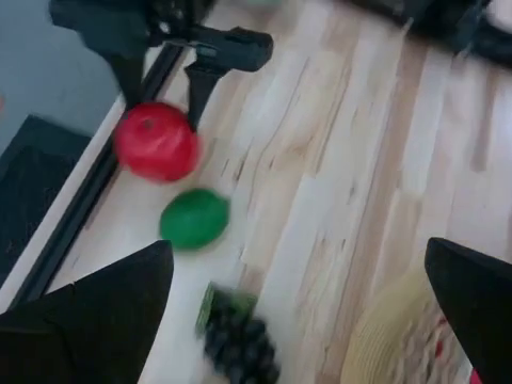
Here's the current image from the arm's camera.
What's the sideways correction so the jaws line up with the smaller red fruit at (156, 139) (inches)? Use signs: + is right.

-4.6

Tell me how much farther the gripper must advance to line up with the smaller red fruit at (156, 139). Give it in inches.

9.1

